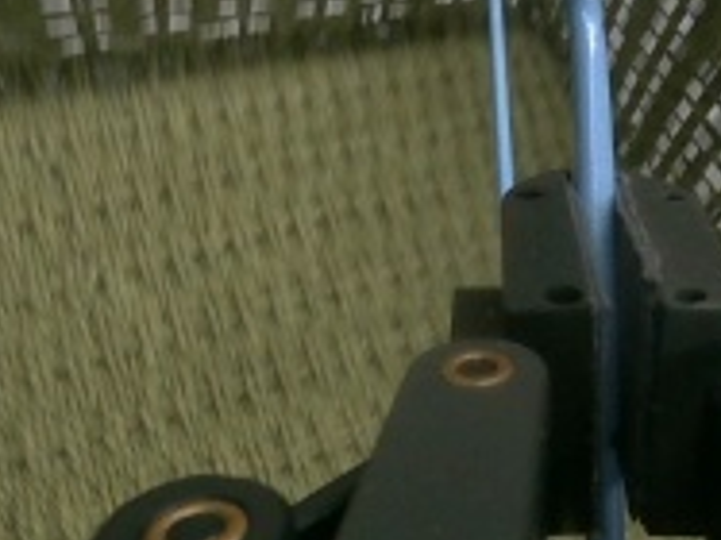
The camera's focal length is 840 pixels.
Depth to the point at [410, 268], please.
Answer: I'd say 28.3 cm.
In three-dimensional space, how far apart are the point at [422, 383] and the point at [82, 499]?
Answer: Estimated: 18.5 cm.
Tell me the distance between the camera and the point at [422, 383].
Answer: Roughly 7.6 cm.
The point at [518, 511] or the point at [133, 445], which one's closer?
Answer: The point at [518, 511], by the look of it.
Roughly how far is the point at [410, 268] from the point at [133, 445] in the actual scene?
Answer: Estimated: 10.0 cm.
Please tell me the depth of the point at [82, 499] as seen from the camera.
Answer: I'd say 23.7 cm.
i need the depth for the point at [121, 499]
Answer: About 23.7 cm.
